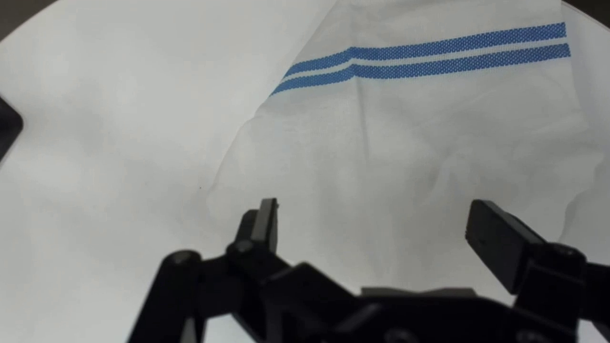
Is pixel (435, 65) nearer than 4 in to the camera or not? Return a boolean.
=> false
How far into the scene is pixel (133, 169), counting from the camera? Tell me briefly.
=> 13.2 in.
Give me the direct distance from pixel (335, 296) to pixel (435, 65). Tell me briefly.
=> About 7.8 in apart.
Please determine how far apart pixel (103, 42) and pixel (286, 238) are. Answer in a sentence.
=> That's roughly 9.8 in.
